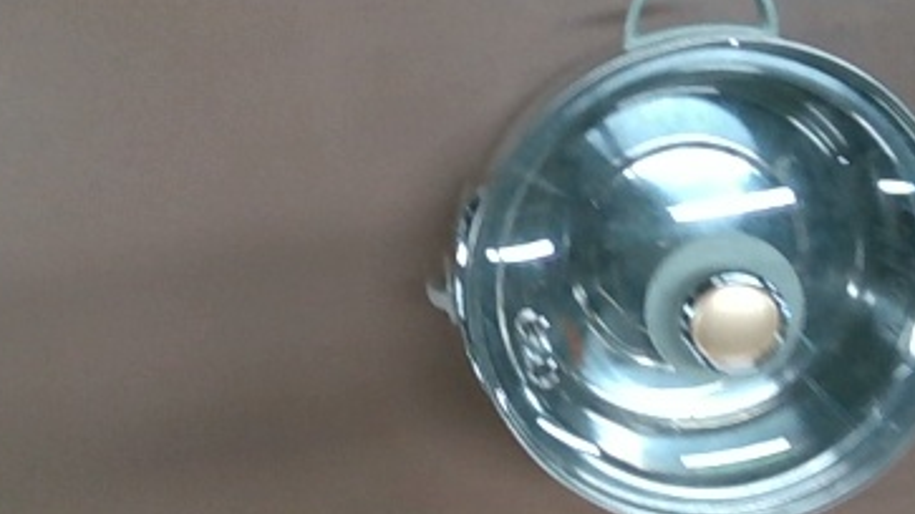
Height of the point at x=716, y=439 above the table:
9 centimeters
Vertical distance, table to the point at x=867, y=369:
11 centimeters
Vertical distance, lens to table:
59 centimeters
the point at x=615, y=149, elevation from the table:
4 centimeters
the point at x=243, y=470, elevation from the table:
0 centimeters
